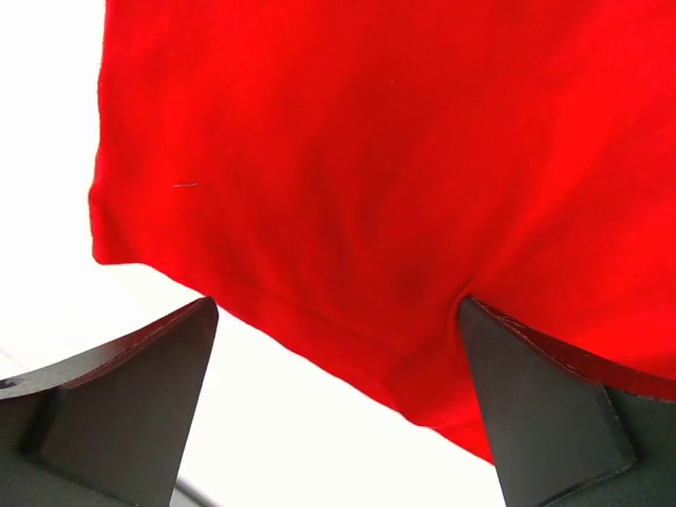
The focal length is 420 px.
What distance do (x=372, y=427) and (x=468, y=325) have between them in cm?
8.4

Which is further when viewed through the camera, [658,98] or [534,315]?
[534,315]

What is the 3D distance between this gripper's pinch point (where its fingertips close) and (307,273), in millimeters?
19

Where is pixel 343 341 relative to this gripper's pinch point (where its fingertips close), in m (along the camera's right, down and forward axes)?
(0.003, 0.016, 0.020)

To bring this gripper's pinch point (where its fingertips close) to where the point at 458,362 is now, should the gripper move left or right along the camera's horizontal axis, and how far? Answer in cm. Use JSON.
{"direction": "right", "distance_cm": 4.6}

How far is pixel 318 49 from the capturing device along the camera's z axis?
0.123 metres

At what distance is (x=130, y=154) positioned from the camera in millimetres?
167

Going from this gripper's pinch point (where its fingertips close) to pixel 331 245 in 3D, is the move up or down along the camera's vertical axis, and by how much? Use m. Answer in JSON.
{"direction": "up", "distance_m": 0.022}

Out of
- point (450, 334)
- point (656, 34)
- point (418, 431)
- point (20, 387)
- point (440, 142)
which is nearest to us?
point (20, 387)

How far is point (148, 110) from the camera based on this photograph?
156 millimetres

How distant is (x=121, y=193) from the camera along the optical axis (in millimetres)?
177

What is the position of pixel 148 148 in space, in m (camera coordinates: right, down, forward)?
(-0.076, -0.044, 0.163)

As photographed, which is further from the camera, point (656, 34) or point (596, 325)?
point (596, 325)

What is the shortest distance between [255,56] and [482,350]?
0.117 m

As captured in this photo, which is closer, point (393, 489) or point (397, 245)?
point (397, 245)

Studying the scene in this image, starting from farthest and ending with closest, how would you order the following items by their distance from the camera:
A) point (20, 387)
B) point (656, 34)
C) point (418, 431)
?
point (418, 431) → point (656, 34) → point (20, 387)

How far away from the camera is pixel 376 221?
0.468 ft

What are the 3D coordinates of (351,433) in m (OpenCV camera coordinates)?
(0.005, 0.085, 0.203)

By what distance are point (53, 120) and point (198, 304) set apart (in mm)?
119

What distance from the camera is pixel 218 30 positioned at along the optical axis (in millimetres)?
132

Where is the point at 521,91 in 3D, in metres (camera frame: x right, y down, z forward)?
(0.050, -0.046, 0.113)

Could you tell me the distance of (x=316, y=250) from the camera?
0.155m

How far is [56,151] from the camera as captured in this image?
0.621ft

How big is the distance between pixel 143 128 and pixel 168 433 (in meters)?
0.114

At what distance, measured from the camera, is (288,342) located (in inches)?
7.21

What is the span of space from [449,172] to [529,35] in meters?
0.041

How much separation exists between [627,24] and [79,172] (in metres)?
0.212
